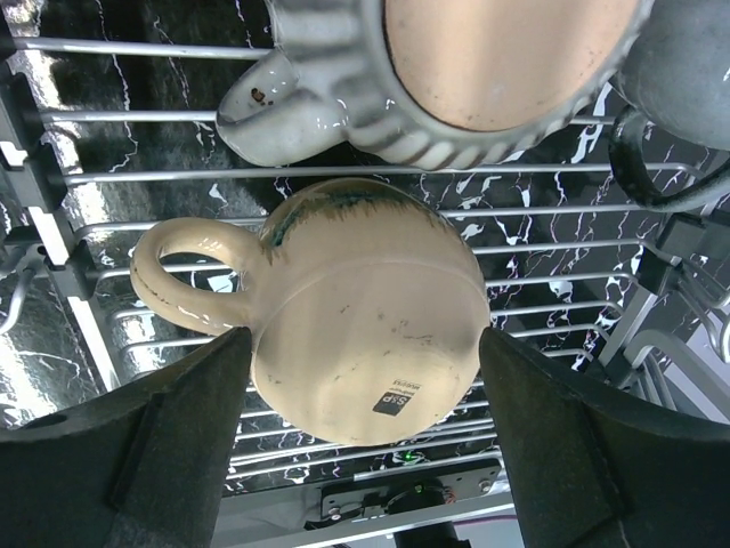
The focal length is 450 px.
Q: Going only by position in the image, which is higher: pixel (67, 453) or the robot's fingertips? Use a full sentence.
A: The robot's fingertips are higher in the image.
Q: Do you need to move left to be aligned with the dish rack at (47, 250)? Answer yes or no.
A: yes
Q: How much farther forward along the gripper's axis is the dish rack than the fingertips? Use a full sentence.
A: The approach depth from the fingertips to the dish rack is about 1.2 inches.
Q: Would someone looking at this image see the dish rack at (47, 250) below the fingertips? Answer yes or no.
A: No.
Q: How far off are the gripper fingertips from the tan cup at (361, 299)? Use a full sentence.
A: The tan cup at (361, 299) sits 0.7 inches from the gripper's fingertips.
